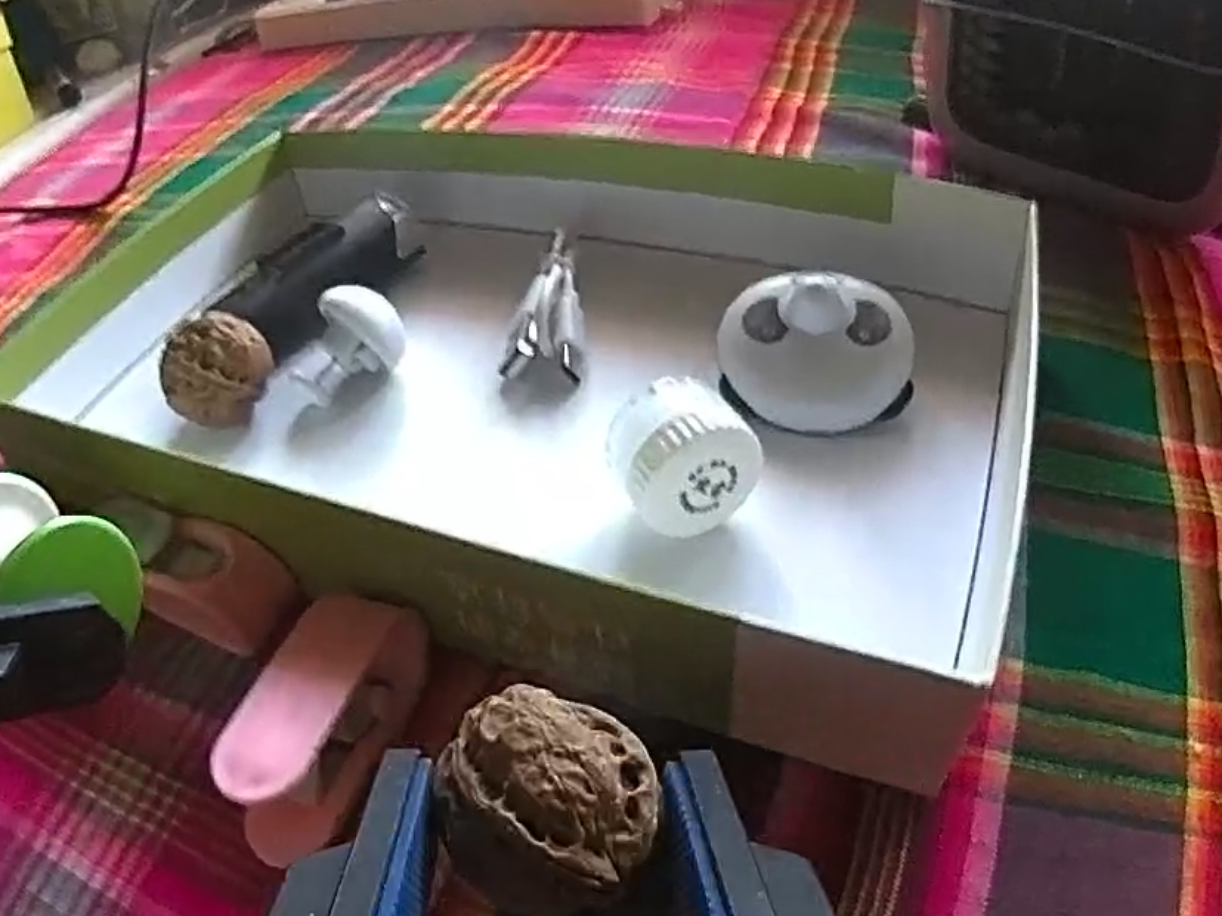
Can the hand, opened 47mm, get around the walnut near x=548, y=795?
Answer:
yes
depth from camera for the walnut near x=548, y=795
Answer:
approx. 104mm
